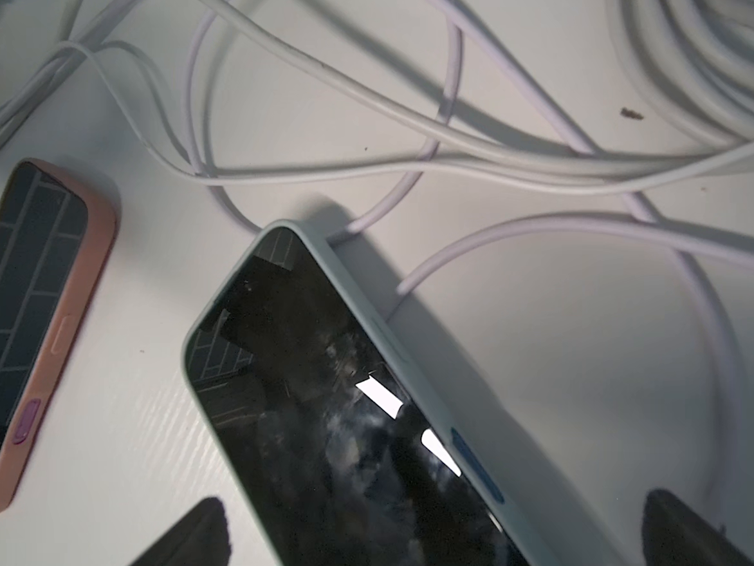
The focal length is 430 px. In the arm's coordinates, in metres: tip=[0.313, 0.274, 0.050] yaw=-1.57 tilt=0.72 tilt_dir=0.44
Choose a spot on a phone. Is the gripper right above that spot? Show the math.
Phone: at (368, 432)
Going straight down, the gripper lands at: (455, 481)
Offset right in the image: about -0.026 m
Offset up in the image: about 0.010 m
Image right, in the arm's axes = (cos(yaw), sin(yaw)) = (cos(-1.57), sin(-1.57)) = (0.001, -1.000)
Image up, in the arm's axes = (-sin(yaw), cos(yaw)) = (1.000, 0.001)
Move = offset right * image right + offset up * image up = -0.026 * (0.001, -1.000) + 0.010 * (1.000, 0.001) = (0.010, 0.026) m
New position = tip + move = (0.313, 0.274) + (0.010, 0.026) = (0.323, 0.300) m
Distance to move = sqrt(0.010^2 + 0.026^2) = 0.028 m
Lined up (within 0.02 m)? 0.028 >= 0.02, so no
